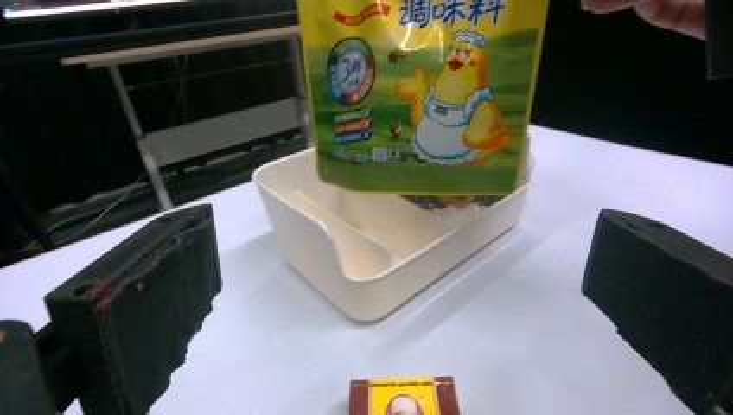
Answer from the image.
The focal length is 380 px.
Pixel (227,270) or the pouch near (424,89): which one is farther away from the camera? Answer in a sentence. If something is missing from the image, reply "null". Between pixel (227,270) and the pouch near (424,89), the more distant from the lens is pixel (227,270).
Depth to the packet near (401,395), please. Answer in a sentence. If something is missing from the image, reply "null". From where the picture was taken, the packet near (401,395) is about 205 millimetres away.
